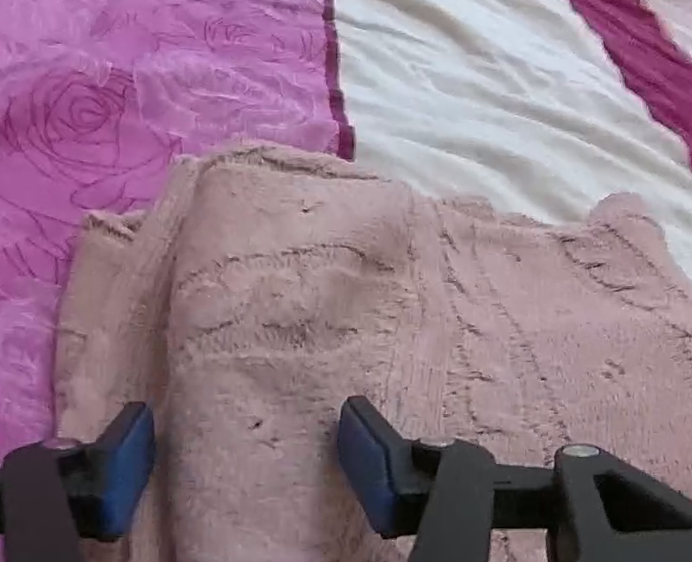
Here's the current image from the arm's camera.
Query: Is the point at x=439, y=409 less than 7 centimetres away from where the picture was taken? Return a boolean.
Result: False
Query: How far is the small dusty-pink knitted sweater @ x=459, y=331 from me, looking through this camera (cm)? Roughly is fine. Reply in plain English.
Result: From the viewpoint of this photo, the small dusty-pink knitted sweater @ x=459, y=331 is 20 centimetres away.
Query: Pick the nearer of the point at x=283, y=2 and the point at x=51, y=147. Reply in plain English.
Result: Checking the point at x=283, y=2 against the point at x=51, y=147, the one with less depth is the point at x=51, y=147.
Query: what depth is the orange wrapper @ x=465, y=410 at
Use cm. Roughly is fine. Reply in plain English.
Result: I don't see the orange wrapper anywhere in the frame.
